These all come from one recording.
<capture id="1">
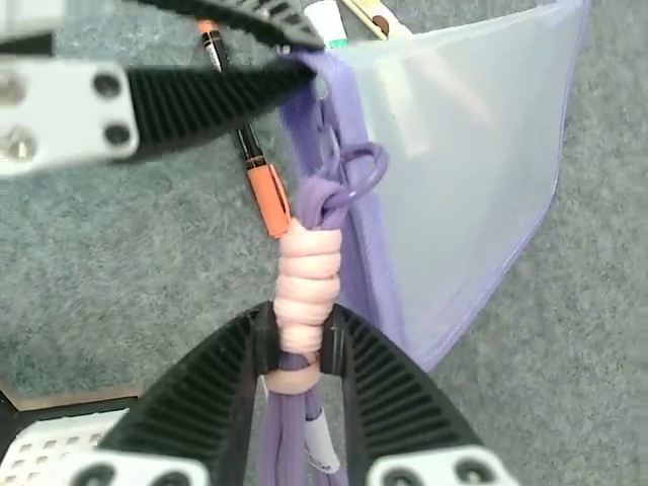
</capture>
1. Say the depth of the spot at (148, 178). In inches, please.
9.7
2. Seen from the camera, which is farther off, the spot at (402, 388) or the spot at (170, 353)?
spot at (170, 353)
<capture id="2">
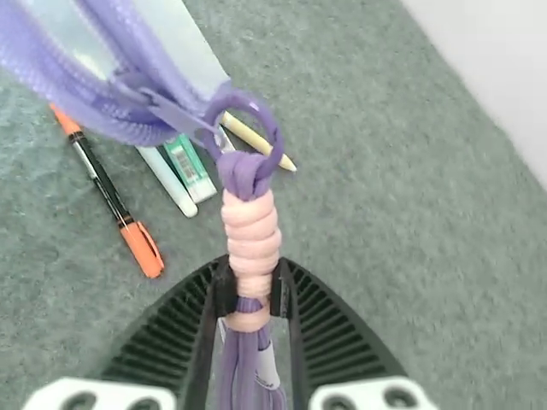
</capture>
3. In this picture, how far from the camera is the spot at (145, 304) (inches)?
10.9
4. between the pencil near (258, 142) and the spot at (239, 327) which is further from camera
pencil near (258, 142)
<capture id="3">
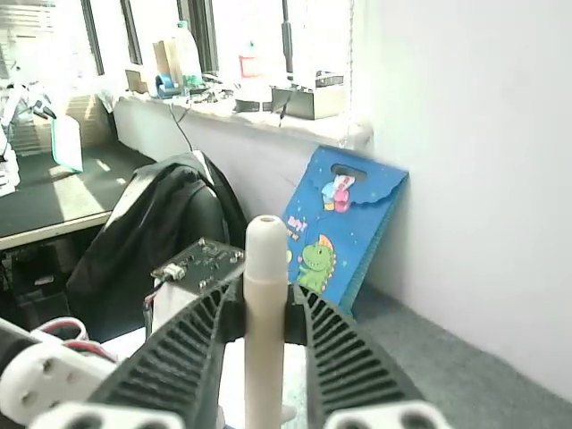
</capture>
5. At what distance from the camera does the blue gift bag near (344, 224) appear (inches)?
23.1
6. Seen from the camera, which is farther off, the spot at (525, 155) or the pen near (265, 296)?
spot at (525, 155)
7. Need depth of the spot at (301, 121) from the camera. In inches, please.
28.0
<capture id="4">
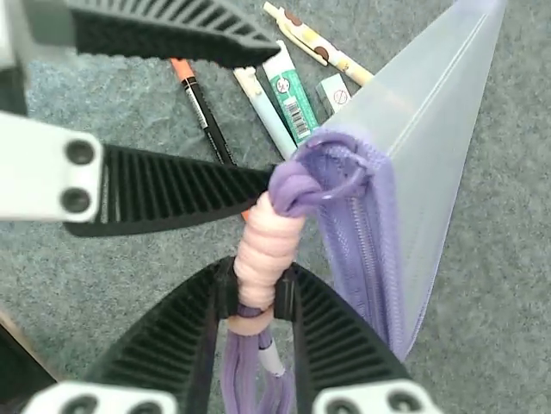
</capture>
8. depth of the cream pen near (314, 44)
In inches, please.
10.9
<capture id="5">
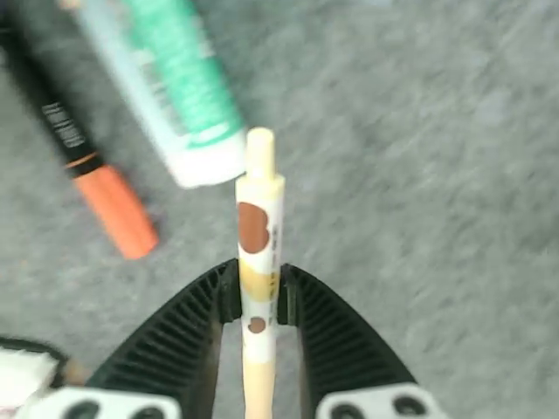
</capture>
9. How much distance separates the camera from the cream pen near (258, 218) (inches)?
4.0
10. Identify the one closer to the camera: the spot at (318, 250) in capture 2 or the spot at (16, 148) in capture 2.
spot at (16, 148) in capture 2
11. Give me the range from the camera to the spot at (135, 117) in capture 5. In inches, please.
5.4
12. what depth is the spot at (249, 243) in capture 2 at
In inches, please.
4.6
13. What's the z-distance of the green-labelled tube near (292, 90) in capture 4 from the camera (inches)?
10.4
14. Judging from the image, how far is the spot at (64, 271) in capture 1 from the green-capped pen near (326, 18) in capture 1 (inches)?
7.6
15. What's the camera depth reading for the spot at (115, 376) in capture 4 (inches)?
3.1
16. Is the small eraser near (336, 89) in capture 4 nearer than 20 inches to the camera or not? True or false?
true
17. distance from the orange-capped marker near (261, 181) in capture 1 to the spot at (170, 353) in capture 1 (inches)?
4.3
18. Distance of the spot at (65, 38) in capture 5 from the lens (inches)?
4.9
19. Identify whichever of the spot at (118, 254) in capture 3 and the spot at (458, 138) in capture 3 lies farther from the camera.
spot at (118, 254) in capture 3
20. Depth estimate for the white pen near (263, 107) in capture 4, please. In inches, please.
10.6
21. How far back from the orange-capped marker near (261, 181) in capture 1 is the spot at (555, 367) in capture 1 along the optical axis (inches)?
2.8
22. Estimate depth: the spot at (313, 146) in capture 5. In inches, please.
5.2
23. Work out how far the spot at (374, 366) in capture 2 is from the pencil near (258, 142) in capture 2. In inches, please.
10.3
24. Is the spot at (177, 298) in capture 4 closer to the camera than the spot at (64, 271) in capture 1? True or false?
true
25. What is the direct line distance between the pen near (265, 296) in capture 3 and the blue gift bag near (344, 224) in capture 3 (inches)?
18.8
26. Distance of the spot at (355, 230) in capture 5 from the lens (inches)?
5.9
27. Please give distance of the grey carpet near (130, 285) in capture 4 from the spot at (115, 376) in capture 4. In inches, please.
7.9
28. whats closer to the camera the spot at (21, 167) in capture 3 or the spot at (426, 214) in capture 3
spot at (426, 214) in capture 3
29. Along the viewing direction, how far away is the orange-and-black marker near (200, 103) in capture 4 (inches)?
10.3
